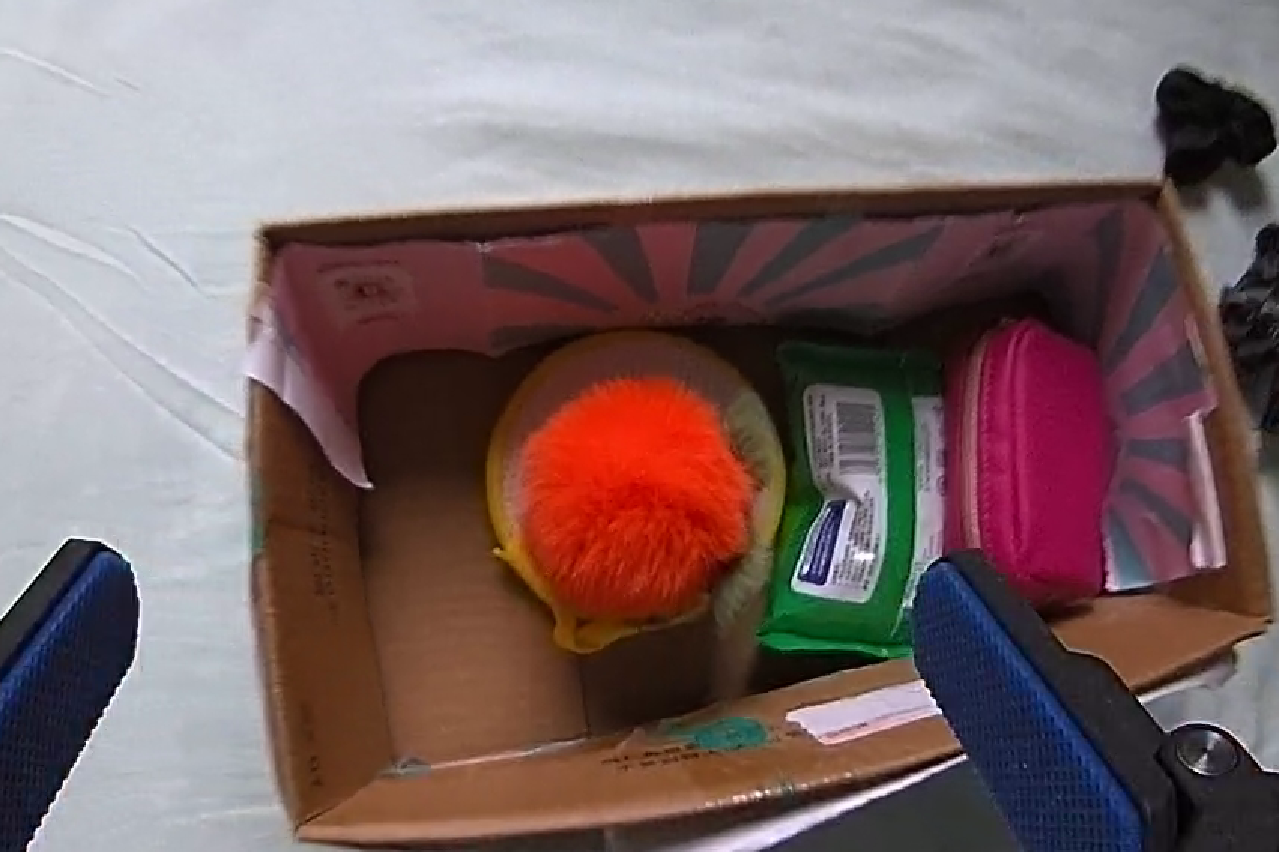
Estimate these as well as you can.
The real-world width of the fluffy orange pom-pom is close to 7 cm.
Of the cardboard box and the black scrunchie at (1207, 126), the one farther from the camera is the black scrunchie.
